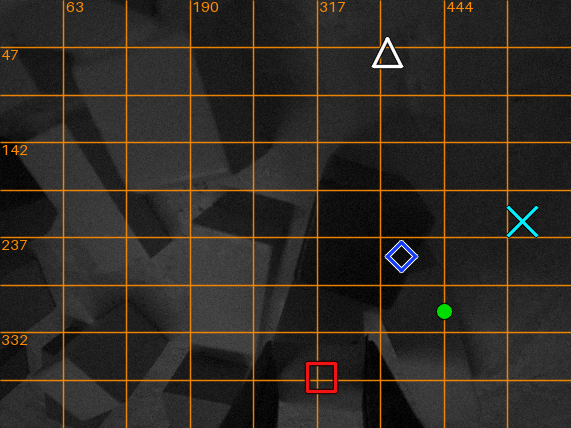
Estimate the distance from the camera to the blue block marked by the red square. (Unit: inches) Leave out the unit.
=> 3.2
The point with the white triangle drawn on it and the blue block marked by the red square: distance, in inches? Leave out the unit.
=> 3.8
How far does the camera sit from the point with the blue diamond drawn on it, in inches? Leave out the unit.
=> 2.4
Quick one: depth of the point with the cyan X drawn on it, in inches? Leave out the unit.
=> 3.0
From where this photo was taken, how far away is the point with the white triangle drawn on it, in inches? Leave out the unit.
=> 2.7
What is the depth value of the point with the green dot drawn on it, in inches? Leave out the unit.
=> 3.1
